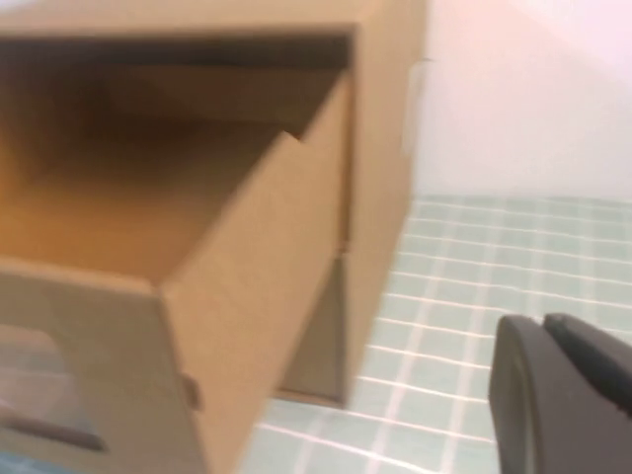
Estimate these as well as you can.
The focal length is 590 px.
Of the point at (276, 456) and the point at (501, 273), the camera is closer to the point at (276, 456).
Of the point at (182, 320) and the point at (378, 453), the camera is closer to the point at (182, 320).
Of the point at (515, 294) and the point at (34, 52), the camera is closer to the point at (34, 52).
